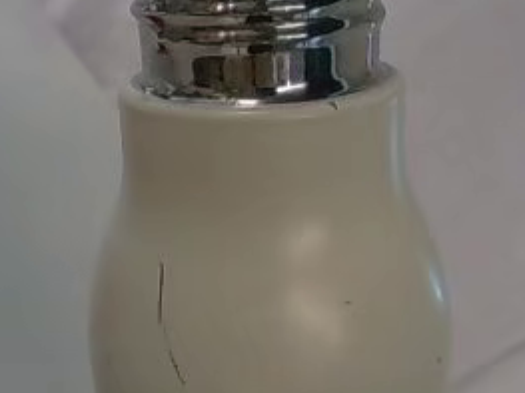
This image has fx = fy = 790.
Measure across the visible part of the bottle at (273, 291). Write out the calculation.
Actual span ≈ 5.9 cm
Endpoints: (94, 302), (443, 282)
Span in the image = √((443 − 94)² + (302 − 282)²) = 350 px
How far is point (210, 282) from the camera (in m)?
0.120
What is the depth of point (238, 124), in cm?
11.3
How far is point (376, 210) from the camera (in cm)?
12.3
